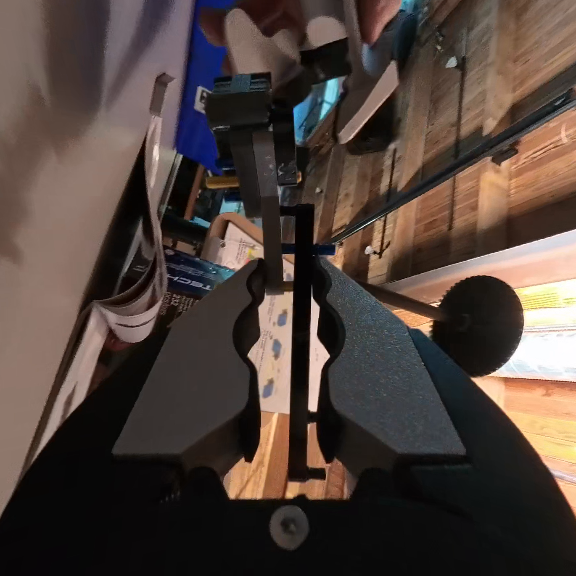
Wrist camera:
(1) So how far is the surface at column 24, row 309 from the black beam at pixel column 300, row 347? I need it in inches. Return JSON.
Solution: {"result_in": 3.9}
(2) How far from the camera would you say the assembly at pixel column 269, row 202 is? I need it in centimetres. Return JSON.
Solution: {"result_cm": 12.5}
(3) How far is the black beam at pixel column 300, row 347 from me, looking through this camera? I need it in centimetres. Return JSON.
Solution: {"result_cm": 12.7}
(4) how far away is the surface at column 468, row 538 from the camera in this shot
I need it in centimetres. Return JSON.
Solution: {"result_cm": 4.8}
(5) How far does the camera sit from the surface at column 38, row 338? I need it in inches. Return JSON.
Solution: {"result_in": 5.7}
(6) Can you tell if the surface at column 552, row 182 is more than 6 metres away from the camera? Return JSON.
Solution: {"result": false}
